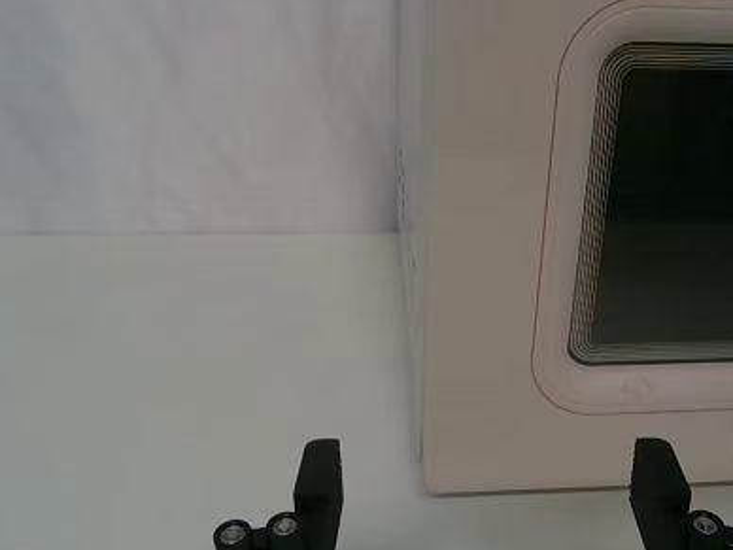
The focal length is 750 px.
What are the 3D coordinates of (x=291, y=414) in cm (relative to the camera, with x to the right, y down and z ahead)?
(-3.5, 6.6, 37.1)

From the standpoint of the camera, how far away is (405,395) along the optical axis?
0.38m

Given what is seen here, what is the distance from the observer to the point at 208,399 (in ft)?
1.26

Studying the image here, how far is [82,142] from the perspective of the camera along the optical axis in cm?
53.6

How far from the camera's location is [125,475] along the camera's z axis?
1.105 feet

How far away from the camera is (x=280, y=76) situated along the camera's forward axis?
1.695ft

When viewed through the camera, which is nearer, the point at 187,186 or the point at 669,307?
the point at 669,307

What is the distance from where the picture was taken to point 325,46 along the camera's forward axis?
0.51 m

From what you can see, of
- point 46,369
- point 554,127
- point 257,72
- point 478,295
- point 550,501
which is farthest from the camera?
point 257,72

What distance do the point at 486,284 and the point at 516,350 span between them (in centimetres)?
3.0

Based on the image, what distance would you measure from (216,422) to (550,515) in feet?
0.52

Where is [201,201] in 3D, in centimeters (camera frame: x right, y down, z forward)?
(-11.9, -5.4, 55.8)

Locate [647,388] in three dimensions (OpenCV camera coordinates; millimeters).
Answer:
(108, 44, 283)

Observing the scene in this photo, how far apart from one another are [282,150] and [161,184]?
90 millimetres

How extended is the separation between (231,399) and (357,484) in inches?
3.51

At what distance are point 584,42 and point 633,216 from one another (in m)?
0.07

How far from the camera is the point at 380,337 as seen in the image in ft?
1.42

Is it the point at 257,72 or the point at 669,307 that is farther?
the point at 257,72

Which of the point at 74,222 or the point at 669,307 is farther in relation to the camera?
the point at 74,222

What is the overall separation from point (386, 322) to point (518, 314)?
189 mm

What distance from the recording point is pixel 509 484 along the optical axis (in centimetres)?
30.4

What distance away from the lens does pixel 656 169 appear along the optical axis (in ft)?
0.81

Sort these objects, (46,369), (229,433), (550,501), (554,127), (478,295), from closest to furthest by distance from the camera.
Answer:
(554,127) → (478,295) → (550,501) → (229,433) → (46,369)
